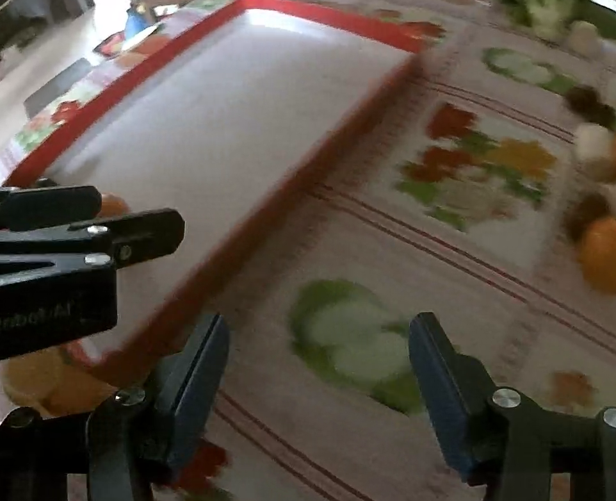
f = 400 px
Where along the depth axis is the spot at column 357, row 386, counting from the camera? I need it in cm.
I'd estimate 16.6 cm.
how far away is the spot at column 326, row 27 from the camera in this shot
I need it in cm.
About 29.5 cm.
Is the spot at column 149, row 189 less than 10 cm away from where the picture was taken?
No.
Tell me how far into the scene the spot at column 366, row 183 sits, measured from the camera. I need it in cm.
Approximately 22.1 cm.
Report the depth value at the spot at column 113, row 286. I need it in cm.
9.0 cm.
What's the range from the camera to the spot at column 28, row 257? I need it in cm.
That's 8.0 cm.
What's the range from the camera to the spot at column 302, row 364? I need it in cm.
Roughly 17.5 cm from the viewpoint.
